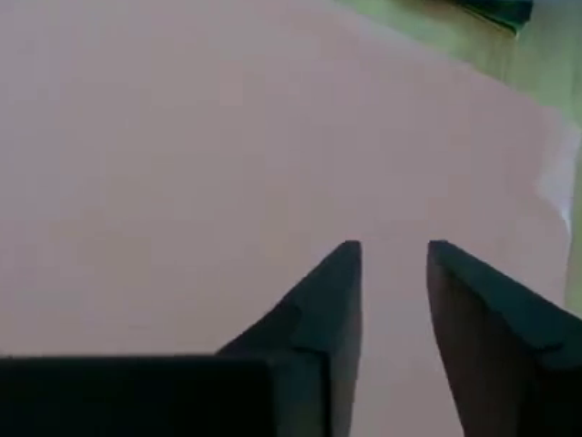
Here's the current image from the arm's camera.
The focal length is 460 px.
Let me know the depth of the pink sheet at [174, 127]. In centimeters, please. Roughly is fine.
20 cm.

Tell me whether the pink sheet at [174, 127] sits left of the fingers.
Yep.

